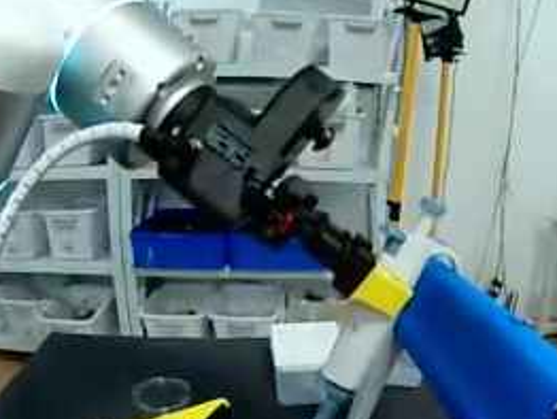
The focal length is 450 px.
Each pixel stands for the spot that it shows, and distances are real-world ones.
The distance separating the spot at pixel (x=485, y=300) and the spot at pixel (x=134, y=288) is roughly 1.89 meters.
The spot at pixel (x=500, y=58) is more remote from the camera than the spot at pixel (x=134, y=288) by 0.35 meters.
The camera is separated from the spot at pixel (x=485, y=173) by 2.38 meters.
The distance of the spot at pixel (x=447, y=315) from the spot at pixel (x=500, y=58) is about 2.52 meters.
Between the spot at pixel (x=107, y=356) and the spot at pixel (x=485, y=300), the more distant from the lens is the spot at pixel (x=107, y=356).
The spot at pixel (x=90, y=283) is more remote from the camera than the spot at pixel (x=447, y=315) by 1.87 meters.
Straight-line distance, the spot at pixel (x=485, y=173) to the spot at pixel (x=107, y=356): 2.29 meters.
